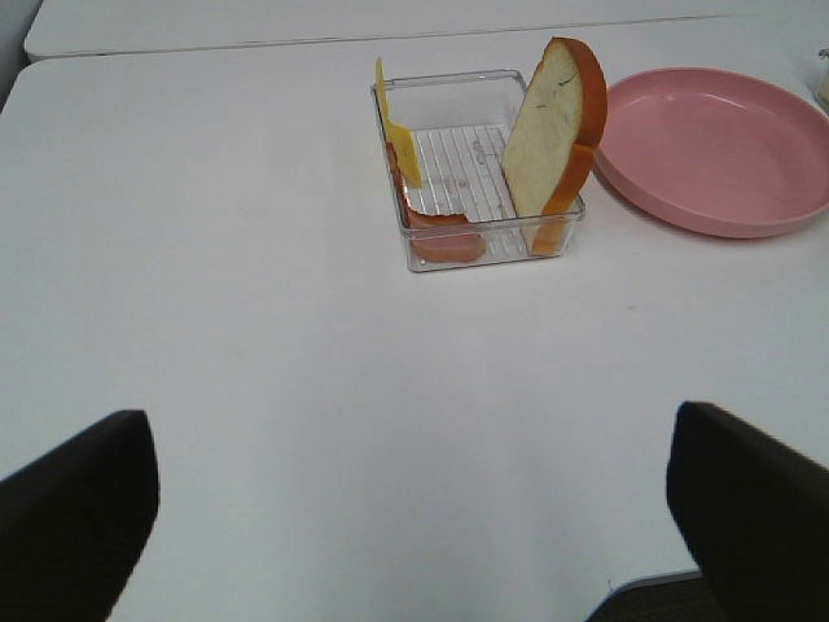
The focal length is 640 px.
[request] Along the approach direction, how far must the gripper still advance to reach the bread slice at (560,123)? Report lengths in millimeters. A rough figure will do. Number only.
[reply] 347
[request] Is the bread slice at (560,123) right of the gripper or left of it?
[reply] right
